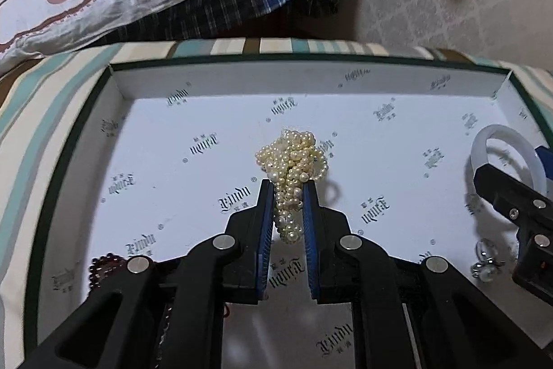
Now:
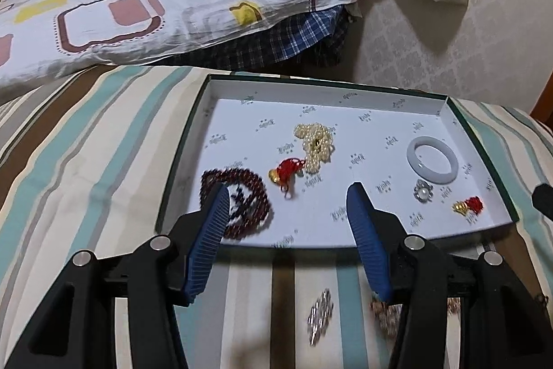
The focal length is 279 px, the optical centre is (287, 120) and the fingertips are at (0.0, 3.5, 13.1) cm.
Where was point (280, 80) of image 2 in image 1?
[234, 58]
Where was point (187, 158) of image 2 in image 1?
[72, 224]
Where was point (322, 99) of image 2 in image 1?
[307, 82]
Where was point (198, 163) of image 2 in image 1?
[90, 233]
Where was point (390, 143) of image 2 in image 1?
[432, 163]
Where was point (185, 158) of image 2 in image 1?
[66, 226]
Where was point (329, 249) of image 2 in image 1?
out of view
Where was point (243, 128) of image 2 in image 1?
[165, 157]
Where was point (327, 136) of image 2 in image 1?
[312, 158]
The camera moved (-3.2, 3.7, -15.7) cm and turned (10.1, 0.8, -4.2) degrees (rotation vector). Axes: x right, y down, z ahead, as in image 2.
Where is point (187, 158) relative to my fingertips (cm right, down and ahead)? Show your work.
Match in image 1: (72, 224)
Lens distortion: too large to triangulate
Estimated depth ≈ 24.8 cm
Right of the camera ≈ -9.4 cm
Down from the camera ≈ 3.6 cm
From the fingertips = (right, down, depth) - fingertips = (-9.4, 3.6, 24.8) - (0.0, 3.5, 13.1) = (-9.4, 0.1, 11.7) cm
Between the fingers? no
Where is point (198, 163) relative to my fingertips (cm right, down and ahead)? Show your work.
Match in image 1: (90, 233)
Lens distortion: too large to triangulate
Estimated depth ≈ 26.3 cm
Right of the camera ≈ -8.9 cm
Down from the camera ≈ 4.2 cm
From the fingertips = (right, down, depth) - fingertips = (-8.9, 4.2, 26.3) - (0.0, 3.5, 13.1) = (-8.9, 0.7, 13.2) cm
Between the fingers? no
